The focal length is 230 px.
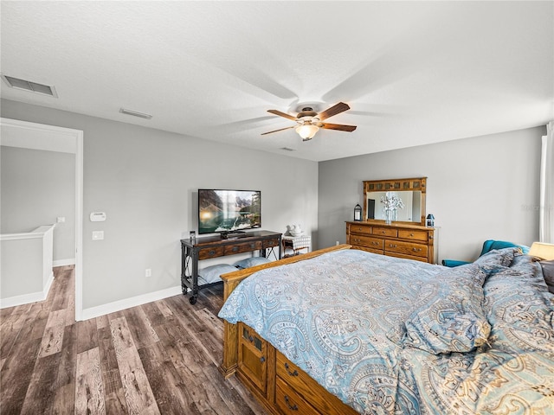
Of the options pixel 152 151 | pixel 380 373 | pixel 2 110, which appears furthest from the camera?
pixel 152 151

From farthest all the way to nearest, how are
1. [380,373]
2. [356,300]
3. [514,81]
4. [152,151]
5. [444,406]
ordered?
1. [152,151]
2. [514,81]
3. [356,300]
4. [380,373]
5. [444,406]

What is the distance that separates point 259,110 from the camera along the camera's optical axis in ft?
8.94

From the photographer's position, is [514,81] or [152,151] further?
[152,151]

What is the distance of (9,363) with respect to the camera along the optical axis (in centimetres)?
211

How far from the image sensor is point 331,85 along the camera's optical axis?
82.8 inches

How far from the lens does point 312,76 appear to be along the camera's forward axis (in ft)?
6.45

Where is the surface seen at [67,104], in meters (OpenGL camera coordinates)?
(-2.42, 1.19, -2.60)

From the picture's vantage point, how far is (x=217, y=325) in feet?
9.27

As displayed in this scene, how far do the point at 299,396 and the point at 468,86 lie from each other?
9.70ft

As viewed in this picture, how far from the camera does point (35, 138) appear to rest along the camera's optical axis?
390 centimetres

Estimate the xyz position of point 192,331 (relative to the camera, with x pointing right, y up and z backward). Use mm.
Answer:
(-1008, -1484, -2697)

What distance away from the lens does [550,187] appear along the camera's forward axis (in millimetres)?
2922

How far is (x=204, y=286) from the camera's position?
3783 mm

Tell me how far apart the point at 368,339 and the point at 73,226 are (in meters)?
6.94

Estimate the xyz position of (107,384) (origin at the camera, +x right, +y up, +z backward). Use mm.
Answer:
(-1438, -1504, -1919)

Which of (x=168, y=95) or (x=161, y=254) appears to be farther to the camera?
(x=161, y=254)

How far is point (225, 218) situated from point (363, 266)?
256cm

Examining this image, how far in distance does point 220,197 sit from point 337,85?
2.65 meters

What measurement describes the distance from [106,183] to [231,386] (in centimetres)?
294

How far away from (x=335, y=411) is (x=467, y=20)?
7.90 ft

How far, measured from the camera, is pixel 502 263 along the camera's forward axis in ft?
5.82

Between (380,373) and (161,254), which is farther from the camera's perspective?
(161,254)
